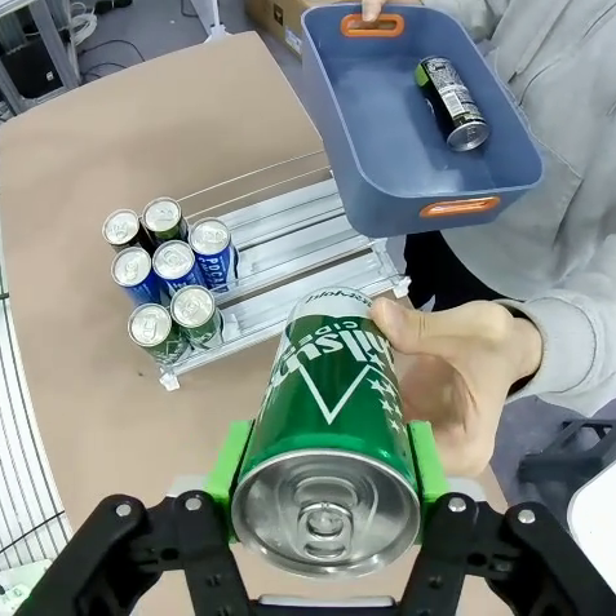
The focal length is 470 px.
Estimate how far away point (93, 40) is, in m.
1.97
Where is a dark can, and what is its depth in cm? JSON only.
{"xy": [464, 125], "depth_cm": 44.9}
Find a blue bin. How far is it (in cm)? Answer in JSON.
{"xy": [386, 124], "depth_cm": 49.6}
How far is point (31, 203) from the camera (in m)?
0.70
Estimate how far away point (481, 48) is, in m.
0.54
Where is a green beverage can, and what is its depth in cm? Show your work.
Position in the image: (154, 331)
Edges: (144, 349), (172, 321)
Size in the image = √((172 - 144)² + (349 - 321)²) = 40 px
Real size ≈ 4.5 cm
Distance from the camera = focal length · real size / size in the image = 470 · 4.5 / 40 = 52.9 cm
